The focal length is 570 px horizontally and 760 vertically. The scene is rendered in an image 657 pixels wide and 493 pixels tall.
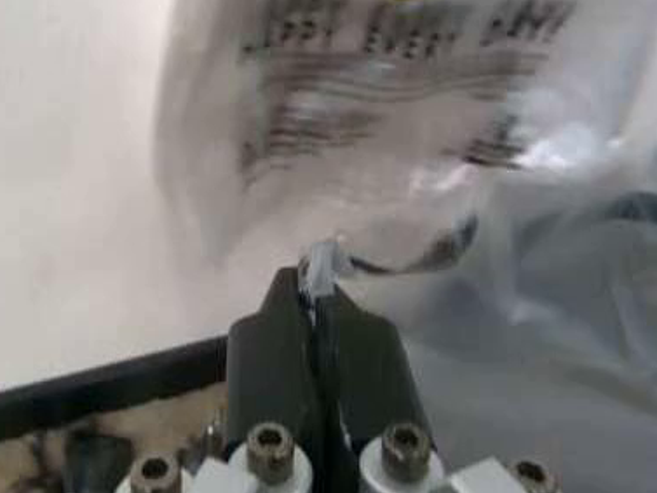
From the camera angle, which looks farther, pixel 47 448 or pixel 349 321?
pixel 47 448

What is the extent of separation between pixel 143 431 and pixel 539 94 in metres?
0.40

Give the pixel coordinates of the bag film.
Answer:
[605,333]

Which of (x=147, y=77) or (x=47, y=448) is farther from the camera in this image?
(x=47, y=448)

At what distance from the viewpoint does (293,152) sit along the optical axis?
42.0 cm

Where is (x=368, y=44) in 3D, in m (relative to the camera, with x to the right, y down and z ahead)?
(0.024, -0.098, 0.382)

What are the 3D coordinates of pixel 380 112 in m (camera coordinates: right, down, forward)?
(0.035, -0.070, 0.410)

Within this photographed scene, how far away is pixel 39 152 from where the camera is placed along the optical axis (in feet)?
1.19

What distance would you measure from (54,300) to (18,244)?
55 millimetres

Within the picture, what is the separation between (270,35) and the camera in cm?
36.8

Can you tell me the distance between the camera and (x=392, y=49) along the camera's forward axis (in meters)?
0.38

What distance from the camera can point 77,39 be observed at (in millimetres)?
334

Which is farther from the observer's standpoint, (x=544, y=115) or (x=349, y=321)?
(x=544, y=115)

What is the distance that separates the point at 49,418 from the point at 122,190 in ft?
0.71

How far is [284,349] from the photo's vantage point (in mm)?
106

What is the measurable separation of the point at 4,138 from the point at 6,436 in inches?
10.09

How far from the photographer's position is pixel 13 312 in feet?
1.40

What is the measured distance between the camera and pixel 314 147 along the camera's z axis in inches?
16.54
